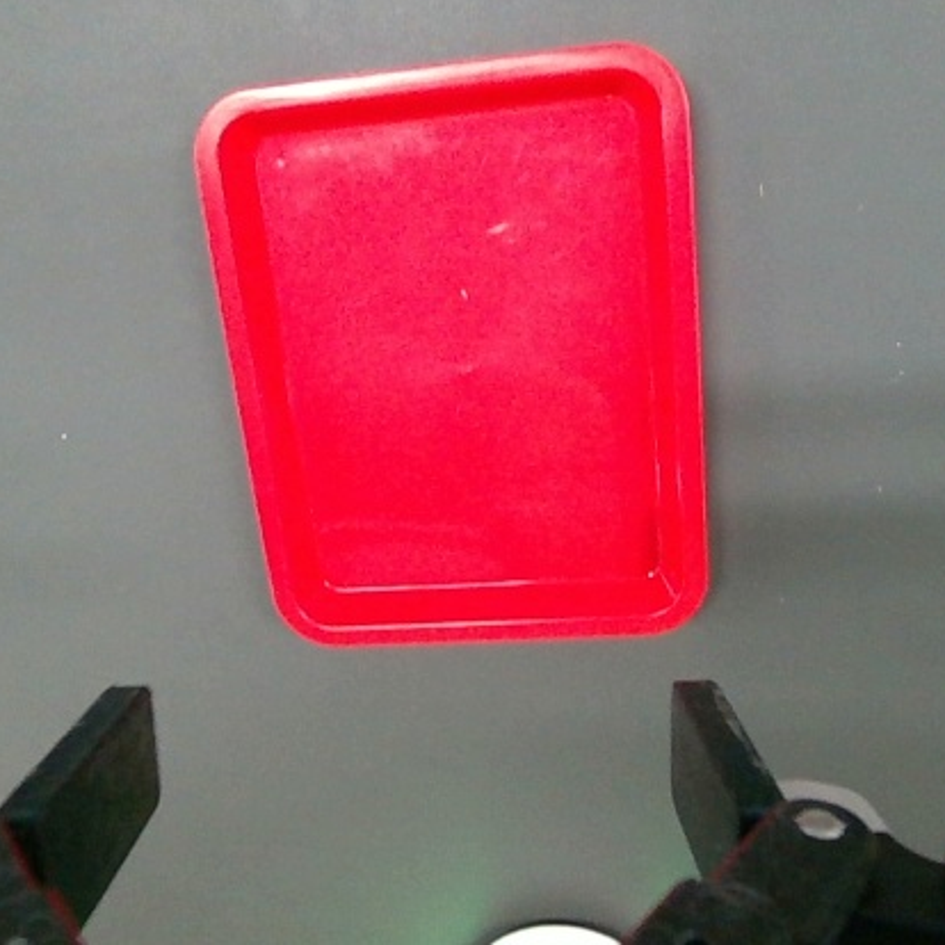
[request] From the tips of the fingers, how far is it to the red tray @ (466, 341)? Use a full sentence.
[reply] From the fingertips, the distance to the red tray @ (466, 341) comes to 36.9 cm.
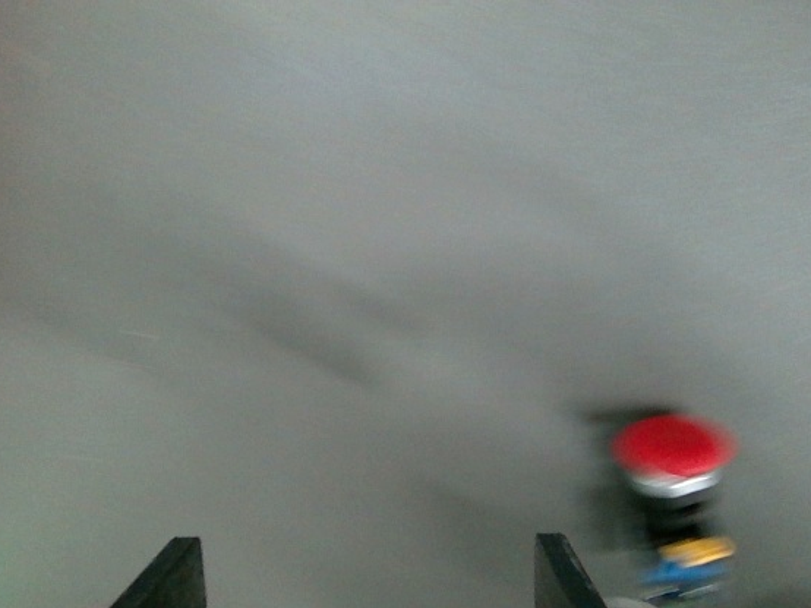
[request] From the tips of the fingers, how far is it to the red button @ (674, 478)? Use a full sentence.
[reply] From the fingertips, the distance to the red button @ (674, 478) comes to 12.4 cm.
